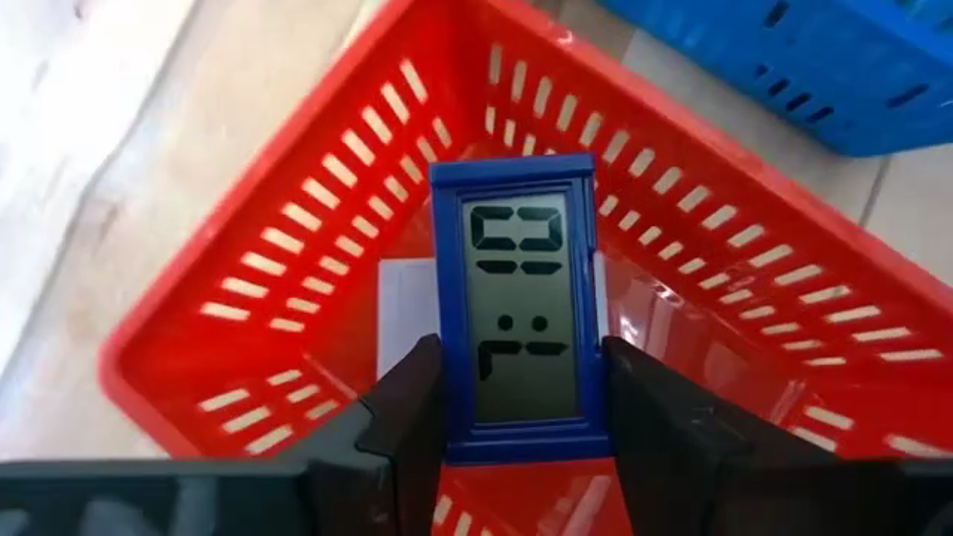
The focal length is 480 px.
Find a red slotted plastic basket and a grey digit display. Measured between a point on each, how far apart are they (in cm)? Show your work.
Red slotted plastic basket: at (763, 295), depth ~ 12.1 cm
Grey digit display: at (517, 268), depth ~ 9.9 cm
Difference across the image ~ 6.4 cm
Depth difference = 12.1 - 9.9 = 2.2 cm
Distance = sqrt(difference across the image**2 + depth difference**2) = sqrt(6.4**2 + 2.2**2) = 6.8 cm
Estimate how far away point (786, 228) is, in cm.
9.6
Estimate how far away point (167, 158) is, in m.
0.158
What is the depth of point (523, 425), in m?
0.097
